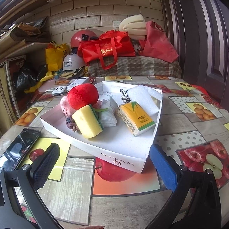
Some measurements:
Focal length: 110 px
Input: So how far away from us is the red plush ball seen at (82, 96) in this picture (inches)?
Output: 7.7in.
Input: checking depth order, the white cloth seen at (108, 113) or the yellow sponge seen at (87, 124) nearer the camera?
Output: The yellow sponge.
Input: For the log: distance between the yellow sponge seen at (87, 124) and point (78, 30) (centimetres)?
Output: 110.8cm.
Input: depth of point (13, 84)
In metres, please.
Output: 0.638m.
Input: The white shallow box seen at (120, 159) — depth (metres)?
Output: 0.142m.
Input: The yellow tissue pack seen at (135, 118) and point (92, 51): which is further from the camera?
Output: Point (92, 51).
